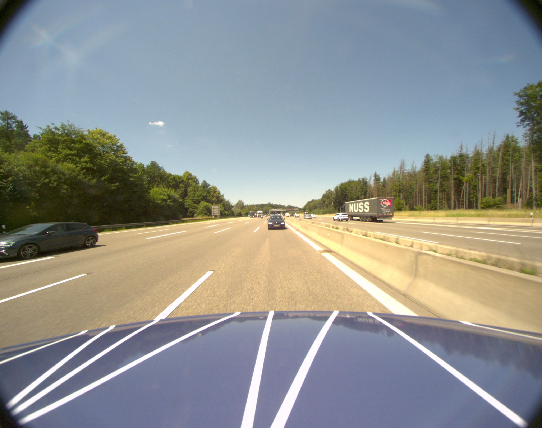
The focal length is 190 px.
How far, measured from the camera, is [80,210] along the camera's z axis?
24488 mm

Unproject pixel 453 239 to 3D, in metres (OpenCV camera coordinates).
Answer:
(11.10, 1.43, 11.67)

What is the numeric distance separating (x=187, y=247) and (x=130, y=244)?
4.89 m

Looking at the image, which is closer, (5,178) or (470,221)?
(5,178)

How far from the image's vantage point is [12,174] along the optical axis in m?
17.8

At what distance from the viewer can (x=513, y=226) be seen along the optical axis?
20.1 metres

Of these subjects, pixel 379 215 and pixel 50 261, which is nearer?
pixel 50 261

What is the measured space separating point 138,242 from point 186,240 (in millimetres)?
3315

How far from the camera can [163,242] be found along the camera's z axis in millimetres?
12596

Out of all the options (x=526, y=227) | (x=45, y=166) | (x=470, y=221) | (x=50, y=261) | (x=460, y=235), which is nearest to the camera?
(x=50, y=261)

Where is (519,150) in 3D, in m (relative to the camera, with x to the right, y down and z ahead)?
(71.00, -18.90, 54.72)

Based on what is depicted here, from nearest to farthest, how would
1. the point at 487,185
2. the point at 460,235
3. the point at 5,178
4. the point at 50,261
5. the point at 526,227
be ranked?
the point at 50,261 < the point at 460,235 < the point at 5,178 < the point at 526,227 < the point at 487,185

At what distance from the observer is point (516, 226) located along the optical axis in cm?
1993

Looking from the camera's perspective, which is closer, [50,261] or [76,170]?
[50,261]

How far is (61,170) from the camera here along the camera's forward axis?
2099 centimetres

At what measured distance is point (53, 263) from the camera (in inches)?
292

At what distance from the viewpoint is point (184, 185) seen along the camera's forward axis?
79.2 metres

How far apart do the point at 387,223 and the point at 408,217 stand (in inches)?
468

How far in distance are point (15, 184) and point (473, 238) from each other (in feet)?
124

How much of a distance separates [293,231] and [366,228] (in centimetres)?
827

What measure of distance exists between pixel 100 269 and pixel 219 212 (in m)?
67.2

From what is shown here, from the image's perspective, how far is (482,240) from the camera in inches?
441

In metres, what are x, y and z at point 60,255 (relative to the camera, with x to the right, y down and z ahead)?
(-9.98, 1.87, 8.97)
